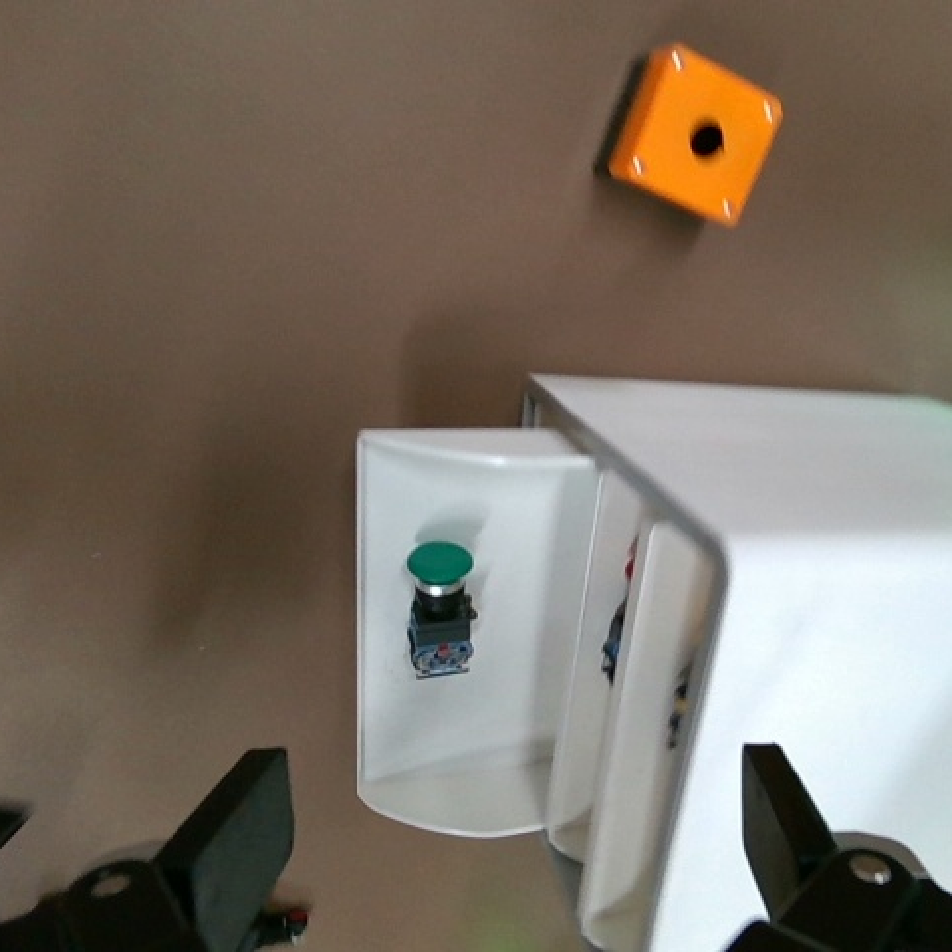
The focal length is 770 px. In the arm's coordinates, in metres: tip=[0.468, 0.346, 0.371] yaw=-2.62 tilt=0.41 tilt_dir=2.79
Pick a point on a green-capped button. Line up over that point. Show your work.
Green-capped button: at (439, 564)
Spot straight below the gripper: (383, 340)
Error right in the image ≈ 0.013 m
Error up in the image ≈ -0.110 m
Image right, in the arm's axes = (cos(yaw), sin(yaw)) = (cos(-2.62), sin(-2.62)) = (-0.867, -0.498)
Image up, in the arm's axes = (-sin(yaw), cos(yaw)) = (0.498, -0.867)
Move = error right × image right + error up × image up = 0.013 × (-0.867, -0.498) + (-0.110) × (0.498, -0.867) = (-0.066, 0.089) m
Goal = tip + move = (0.468, 0.346) + (-0.066, 0.089) = (0.402, 0.435) m
Distance to move = √((-0.066)² + 0.089²) = 0.111 m
Lined up before the move (within 0.02 m)? 0.111 ≥ 0.02, so no
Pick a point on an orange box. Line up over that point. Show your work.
Orange box: at (701, 129)
Spot straight below the gripper: (383, 340)
Error right in the image ≈ 0.191 m
Error up in the image ≈ 0.122 m
Image right, in the arm's axes = (cos(yaw), sin(yaw)) = (cos(-2.62), sin(-2.62)) = (-0.867, -0.498)
Image up, in the arm's axes = (-sin(yaw), cos(yaw)) = (0.498, -0.867)
Move = error right × image right + error up × image up = 0.191 × (-0.867, -0.498) + 0.122 × (0.498, -0.867) = (-0.105, -0.201) m
Goal = tip + move = (0.468, 0.346) + (-0.105, -0.201) = (0.363, 0.145) m
Distance to move = √((-0.105)² + (-0.201)²) = 0.227 m
Lined up before the move (within 0.02 m)? 0.227 ≥ 0.02, so no
